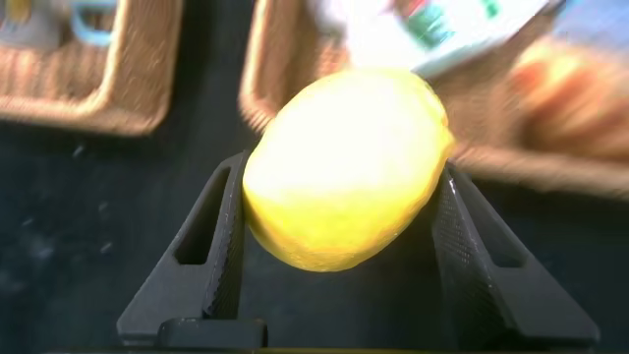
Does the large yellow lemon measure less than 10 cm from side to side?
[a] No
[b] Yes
b
